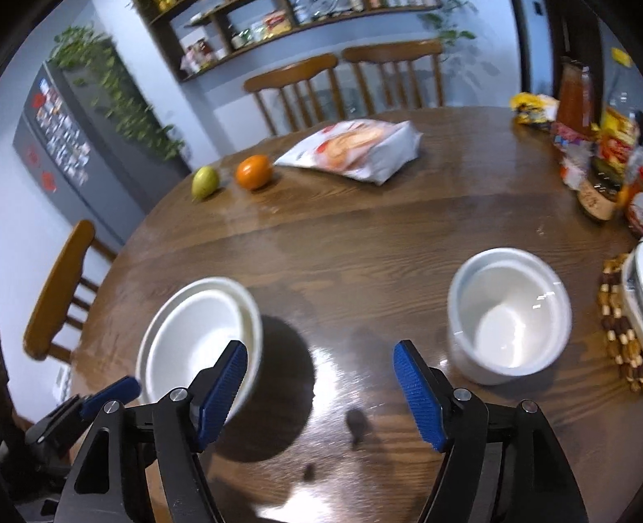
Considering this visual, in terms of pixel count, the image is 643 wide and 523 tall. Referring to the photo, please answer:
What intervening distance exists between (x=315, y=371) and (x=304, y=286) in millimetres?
87

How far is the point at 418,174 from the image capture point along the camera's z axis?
0.30m

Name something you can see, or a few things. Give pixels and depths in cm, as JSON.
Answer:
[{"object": "round wooden table", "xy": [364, 242], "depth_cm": 25.9}]

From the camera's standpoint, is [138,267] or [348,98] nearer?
[138,267]

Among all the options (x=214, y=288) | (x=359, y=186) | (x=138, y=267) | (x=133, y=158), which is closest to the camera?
(x=214, y=288)

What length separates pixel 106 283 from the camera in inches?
16.90

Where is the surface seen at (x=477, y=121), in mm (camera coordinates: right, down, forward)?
(300, -278, 368)

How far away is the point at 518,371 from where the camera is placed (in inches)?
3.59

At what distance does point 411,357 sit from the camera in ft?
0.31

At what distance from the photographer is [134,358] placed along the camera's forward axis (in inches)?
10.16

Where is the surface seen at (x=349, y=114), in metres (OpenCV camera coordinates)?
(0.140, -0.749, 1.130)

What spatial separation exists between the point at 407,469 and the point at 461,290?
12.7 centimetres

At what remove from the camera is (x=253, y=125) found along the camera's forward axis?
1250mm

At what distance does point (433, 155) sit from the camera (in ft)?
1.07

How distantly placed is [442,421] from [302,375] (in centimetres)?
14.7

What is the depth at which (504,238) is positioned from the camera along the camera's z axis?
20.7 centimetres

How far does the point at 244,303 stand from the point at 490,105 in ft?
4.96

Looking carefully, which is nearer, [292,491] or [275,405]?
[292,491]
